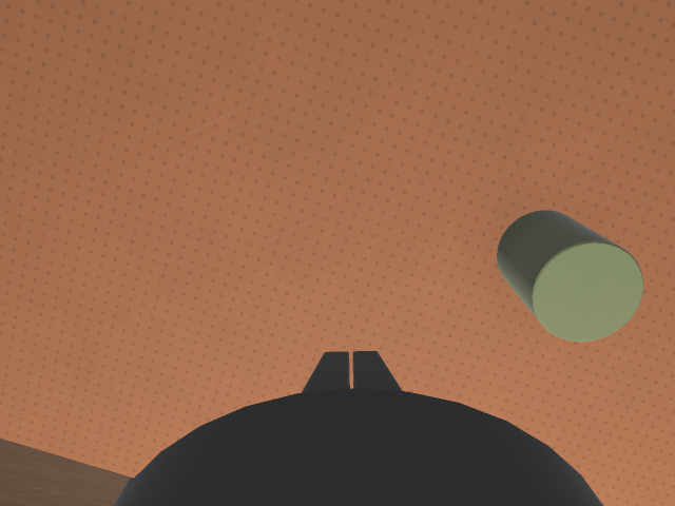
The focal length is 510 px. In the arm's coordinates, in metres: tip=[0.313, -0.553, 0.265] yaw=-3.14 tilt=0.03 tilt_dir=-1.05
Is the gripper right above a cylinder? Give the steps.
Cylinder: pixel (570, 275)
Spot straight below the gripper: (352, 211)
Offset right in the image: about 0.114 m
Offset up in the image: about -0.020 m
Image right, in the arm's axes = (cos(yaw), sin(yaw)) = (cos(-3.14), sin(-3.14)) = (-1.000, -0.002)
Image up, in the arm's axes = (-sin(yaw), cos(yaw)) = (0.002, -1.000)
Move = offset right * image right + offset up * image up = 0.114 * (-1.000, -0.002) + (-0.020) * (0.002, -1.000) = (-0.114, 0.020) m
Target = tip + move = (0.313, -0.553) + (-0.114, 0.020) = (0.199, -0.533) m
Length of the move = sqrt((-0.114)^2 + 0.020^2) = 0.116 m
Lined up (within 0.02 m)? 0.116 >= 0.02, so no
